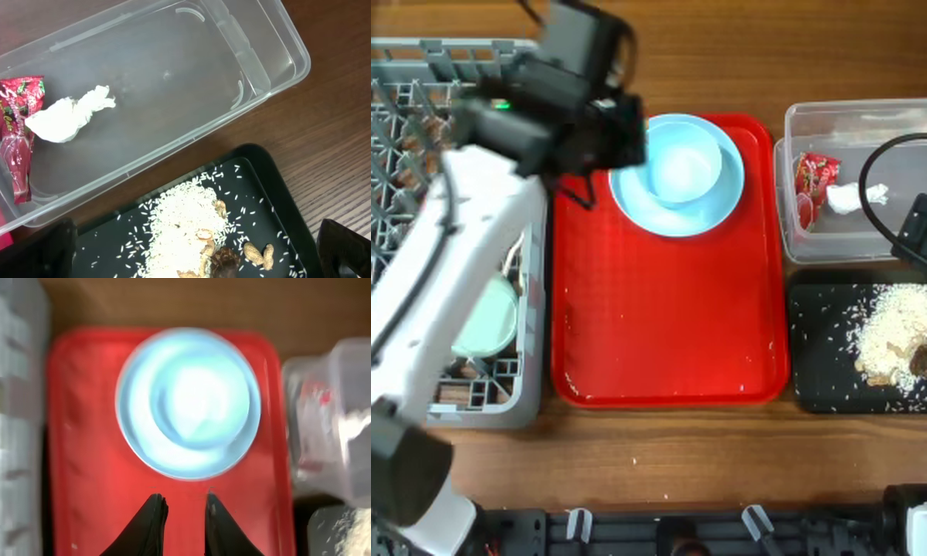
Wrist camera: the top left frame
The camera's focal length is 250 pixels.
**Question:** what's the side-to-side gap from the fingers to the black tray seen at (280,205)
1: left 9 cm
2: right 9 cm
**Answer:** 2

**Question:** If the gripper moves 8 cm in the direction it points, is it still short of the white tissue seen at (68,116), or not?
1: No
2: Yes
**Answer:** 2

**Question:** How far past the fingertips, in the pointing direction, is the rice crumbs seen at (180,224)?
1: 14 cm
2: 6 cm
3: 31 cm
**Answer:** 1

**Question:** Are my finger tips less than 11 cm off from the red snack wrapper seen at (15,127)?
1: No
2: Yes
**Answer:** 1

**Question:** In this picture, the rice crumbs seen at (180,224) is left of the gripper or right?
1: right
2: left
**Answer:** 2

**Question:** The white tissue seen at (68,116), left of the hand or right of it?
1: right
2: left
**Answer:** 2

